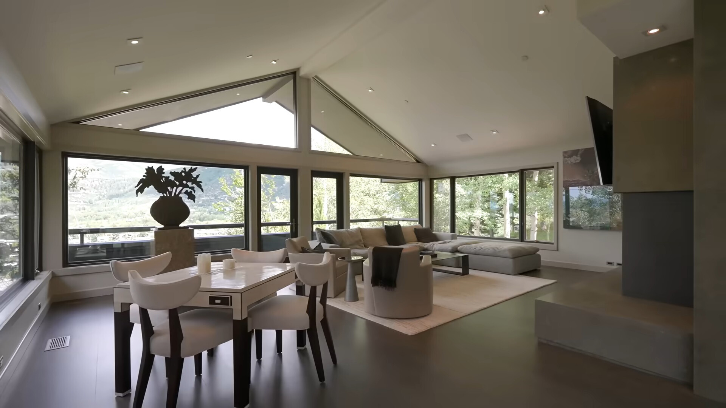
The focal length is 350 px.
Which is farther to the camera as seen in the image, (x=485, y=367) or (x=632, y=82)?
(x=632, y=82)

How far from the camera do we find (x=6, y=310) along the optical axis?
118 inches

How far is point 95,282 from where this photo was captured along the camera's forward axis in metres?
5.09

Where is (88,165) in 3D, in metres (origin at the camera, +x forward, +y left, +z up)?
(5.16, 4.00, 0.56)

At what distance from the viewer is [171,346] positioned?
201cm

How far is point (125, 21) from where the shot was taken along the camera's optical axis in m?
2.66

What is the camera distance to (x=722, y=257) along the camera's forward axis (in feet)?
7.34

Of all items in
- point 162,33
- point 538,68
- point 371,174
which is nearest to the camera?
point 162,33

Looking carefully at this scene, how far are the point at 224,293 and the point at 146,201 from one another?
4302 millimetres

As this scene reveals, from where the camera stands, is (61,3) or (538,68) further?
(538,68)

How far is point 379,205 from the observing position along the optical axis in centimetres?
882

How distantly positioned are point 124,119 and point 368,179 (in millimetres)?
5020

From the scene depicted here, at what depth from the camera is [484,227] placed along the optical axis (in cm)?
855

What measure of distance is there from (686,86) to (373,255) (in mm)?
3200

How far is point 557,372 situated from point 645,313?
0.93 m

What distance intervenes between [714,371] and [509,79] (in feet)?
15.1

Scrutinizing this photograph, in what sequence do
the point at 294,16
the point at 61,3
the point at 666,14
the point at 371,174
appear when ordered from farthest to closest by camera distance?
the point at 371,174 → the point at 294,16 → the point at 666,14 → the point at 61,3

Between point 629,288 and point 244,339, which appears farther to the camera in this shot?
point 629,288

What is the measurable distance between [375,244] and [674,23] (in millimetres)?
5578

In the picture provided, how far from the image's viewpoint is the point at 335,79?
7.52m

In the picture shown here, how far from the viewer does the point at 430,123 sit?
25.2 ft

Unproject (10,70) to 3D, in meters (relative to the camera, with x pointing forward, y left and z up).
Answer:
(2.69, 2.68, 1.02)

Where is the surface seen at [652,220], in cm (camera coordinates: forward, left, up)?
(327, -267, -15)
